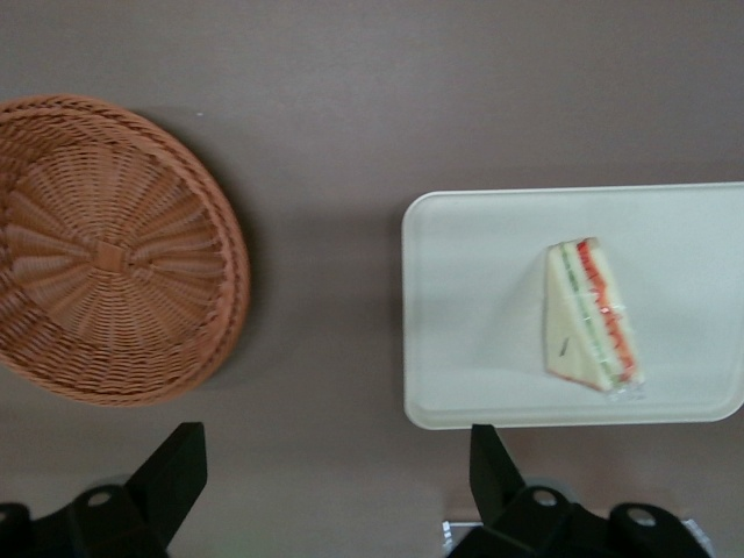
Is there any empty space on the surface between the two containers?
Yes, there is a gap.

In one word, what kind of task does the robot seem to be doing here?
Sorting

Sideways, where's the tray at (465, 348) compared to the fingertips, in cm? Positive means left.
-11.2

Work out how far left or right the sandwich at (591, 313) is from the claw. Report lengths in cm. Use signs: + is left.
-21.1

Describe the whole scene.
A round, brown woven basket sits empty on the left of a plain grey surface, partly cut off by the edge of the photo. On the right is a white rectangular tray holding a wedge-shaped sandwich with red and green layers in clear wrapping. Black gripper parts reach in from the bottom of the view.

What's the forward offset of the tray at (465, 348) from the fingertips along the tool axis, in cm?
31.7

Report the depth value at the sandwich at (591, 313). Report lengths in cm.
41.1

